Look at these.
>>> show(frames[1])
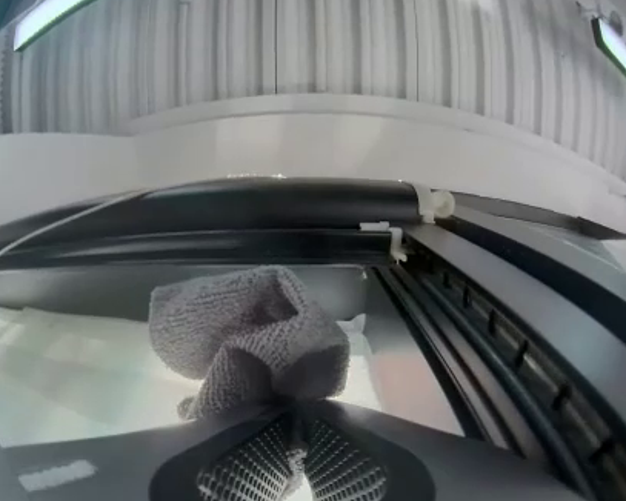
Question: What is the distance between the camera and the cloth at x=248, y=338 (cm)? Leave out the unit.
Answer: 8.9

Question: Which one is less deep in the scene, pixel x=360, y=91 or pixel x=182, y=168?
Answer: pixel x=182, y=168

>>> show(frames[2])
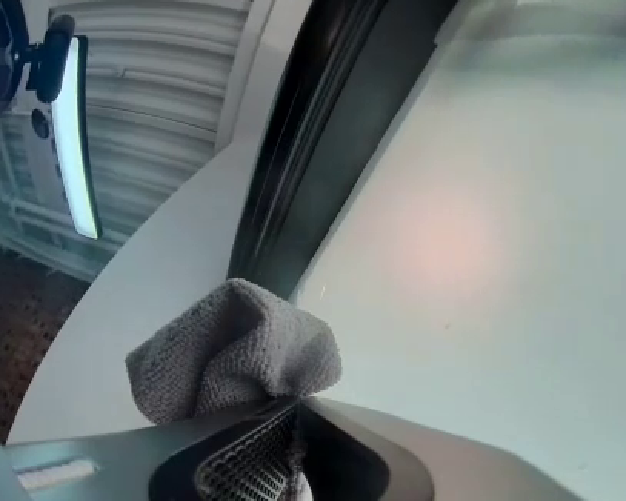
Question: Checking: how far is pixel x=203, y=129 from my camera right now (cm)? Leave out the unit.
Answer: 127.7

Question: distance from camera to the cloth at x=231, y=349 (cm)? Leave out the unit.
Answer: 9.2

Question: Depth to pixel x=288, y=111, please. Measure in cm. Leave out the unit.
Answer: 22.7

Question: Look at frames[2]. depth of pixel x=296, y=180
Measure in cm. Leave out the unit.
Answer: 26.4

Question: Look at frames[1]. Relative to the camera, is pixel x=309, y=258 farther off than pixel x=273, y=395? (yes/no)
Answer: yes

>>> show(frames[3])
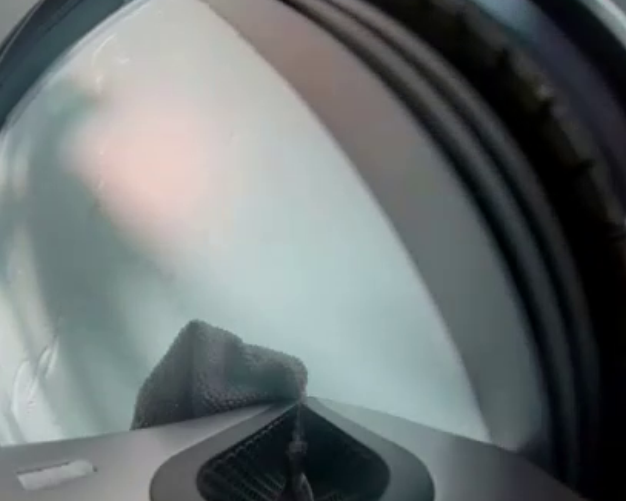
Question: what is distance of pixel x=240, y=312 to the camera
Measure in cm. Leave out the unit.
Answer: 9.8

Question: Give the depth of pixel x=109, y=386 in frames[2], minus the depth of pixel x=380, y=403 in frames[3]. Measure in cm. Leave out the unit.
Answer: 16.0

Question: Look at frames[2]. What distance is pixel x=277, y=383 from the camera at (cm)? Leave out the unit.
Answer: 9.2

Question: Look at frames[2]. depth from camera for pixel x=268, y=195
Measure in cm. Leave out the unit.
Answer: 28.3

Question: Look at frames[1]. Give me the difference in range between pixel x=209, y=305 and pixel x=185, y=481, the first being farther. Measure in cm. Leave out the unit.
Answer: 6.1

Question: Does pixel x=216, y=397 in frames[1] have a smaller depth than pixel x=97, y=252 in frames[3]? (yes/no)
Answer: yes

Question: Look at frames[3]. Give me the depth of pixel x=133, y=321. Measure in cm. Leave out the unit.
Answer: 10.1

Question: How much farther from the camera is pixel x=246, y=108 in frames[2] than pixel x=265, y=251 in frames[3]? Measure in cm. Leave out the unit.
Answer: 91.2

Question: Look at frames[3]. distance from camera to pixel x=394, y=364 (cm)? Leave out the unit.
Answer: 9.0

